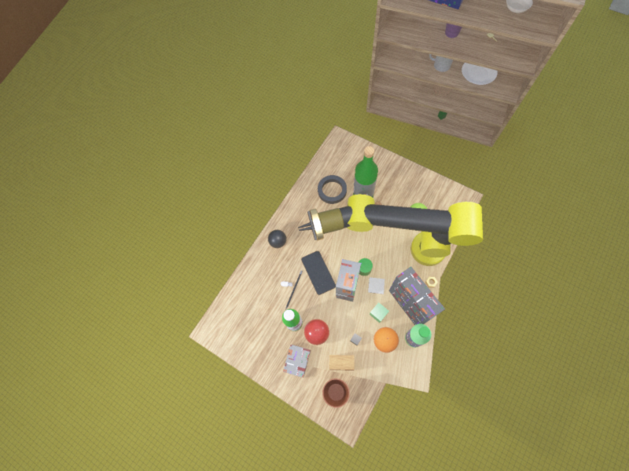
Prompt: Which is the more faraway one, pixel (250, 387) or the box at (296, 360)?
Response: Pixel (250, 387)

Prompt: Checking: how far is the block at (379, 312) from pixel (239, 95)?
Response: 1.78 metres

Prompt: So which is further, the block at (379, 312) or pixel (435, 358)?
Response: Pixel (435, 358)

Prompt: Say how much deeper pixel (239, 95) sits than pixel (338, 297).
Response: 1.13 metres

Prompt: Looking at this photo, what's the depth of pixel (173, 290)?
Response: 2.02 metres

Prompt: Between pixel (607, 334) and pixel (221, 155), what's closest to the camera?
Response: Pixel (607, 334)

